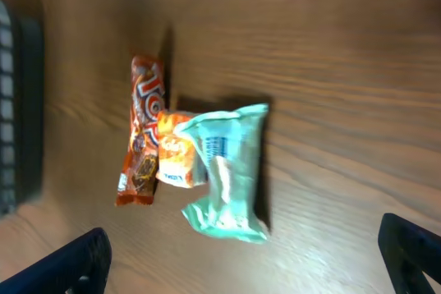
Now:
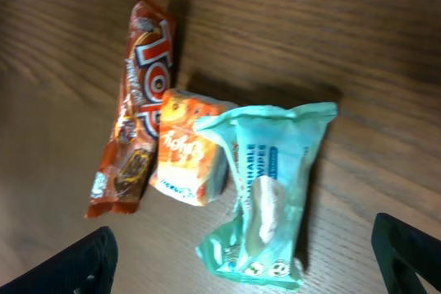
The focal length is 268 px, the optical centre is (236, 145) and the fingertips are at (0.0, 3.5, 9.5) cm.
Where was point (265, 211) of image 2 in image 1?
[223, 181]
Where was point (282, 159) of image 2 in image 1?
[230, 144]
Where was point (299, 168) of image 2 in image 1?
[241, 149]
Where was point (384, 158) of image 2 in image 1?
[304, 137]
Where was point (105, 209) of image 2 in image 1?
[129, 200]
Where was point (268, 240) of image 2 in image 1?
[228, 201]
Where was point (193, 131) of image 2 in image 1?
[176, 135]
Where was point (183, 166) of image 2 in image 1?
[174, 160]
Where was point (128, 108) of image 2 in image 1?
[137, 126]
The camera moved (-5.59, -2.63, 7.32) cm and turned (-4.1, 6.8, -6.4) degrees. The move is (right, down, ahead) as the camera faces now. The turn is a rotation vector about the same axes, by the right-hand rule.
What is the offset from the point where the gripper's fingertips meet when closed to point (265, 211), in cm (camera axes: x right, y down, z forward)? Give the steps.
Same point in image 1: (223, 181)
Lens distortion: small
With the camera's turn undone = (223, 181) rotated by (4.1, -6.8, 6.4) degrees = (188, 159)
Parallax in x = 188 - 265 = -77 px
Pixels from centre = 188 - 236 = -48 px
Depth = (focal length * move right - pixels from centre * move ahead) / parallax = (268 * (-5.59) - (-48) * 7.32) / (-77) = (-1498.12 - (-351.36)) / (-77) = -1146.76 / (-77) = 14.9 cm
Right of the camera = (x - centre x) * depth / focal length = (265 - 236) * 14.9 / 268 = 1.6 cm
Down from the camera = (y - centre y) * depth / focal length = (211 - 145) * 14.9 / 268 = 3.7 cm
From the fingertips = (right, down, depth) - fingertips = (1.6, 3.7, 14.9) - (0.0, 3.5, 9.5) = (1.6, 0.2, 5.4) cm
If I closed now, would that point be between the fingertips? no
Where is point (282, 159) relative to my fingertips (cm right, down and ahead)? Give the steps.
Same point in image 1: (230, 144)
Lens distortion: small
With the camera's turn undone = (230, 144) rotated by (4.1, -6.8, 6.4) degrees = (199, 122)
Parallax in x = 199 - 282 = -83 px
Pixels from centre = 199 - 236 = -37 px
Depth = (focal length * move right - pixels from centre * move ahead) / parallax = (268 * (-5.59) - (-37) * 7.32) / (-83) = (-1498.12 - (-270.84)) / (-83) = -1227.28 / (-83) = 14.8 cm
Right of the camera = (x - centre x) * depth / focal length = (282 - 236) * 14.8 / 268 = 2.5 cm
Down from the camera = (y - centre y) * depth / focal length = (159 - 145) * 14.8 / 268 = 0.8 cm
From the fingertips = (right, down, depth) - fingertips = (2.5, 0.8, 14.8) - (0.0, 3.5, 9.5) = (2.5, -2.7, 5.3) cm
If I closed now, would that point be between the fingertips? no
